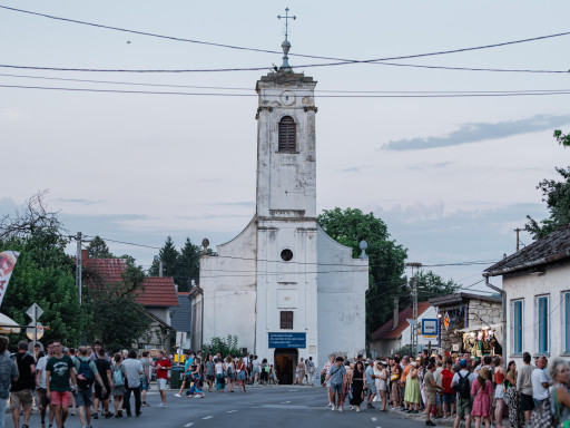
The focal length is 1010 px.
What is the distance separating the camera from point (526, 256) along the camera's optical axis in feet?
92.3

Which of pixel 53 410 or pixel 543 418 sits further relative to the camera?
pixel 53 410

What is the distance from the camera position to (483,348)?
37656 millimetres

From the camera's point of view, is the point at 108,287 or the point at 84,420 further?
the point at 108,287

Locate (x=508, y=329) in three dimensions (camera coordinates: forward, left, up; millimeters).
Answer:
(29984, -6610, -3412)

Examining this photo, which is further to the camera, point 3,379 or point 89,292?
point 89,292

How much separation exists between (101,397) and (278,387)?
108 ft

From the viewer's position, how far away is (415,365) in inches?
1193

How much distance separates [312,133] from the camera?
6431cm

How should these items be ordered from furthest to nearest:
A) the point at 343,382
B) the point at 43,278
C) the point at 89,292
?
the point at 89,292 → the point at 43,278 → the point at 343,382

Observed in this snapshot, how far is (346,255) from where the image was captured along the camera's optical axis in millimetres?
67188

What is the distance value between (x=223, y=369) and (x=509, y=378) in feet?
86.6

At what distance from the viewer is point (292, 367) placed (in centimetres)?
6606

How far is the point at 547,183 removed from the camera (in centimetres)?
5259

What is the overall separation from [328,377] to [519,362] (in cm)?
675

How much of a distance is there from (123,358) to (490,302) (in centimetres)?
1851

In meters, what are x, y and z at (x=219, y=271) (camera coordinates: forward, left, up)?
(66.13, 4.25, -3.74)

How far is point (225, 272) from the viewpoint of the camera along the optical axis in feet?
217

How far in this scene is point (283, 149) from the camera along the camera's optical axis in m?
64.3

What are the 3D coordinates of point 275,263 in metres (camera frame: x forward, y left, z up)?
(64.06, 0.60, -3.13)

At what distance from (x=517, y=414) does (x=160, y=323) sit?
5413 centimetres

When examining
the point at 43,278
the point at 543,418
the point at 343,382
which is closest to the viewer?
the point at 543,418

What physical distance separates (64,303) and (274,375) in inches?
812
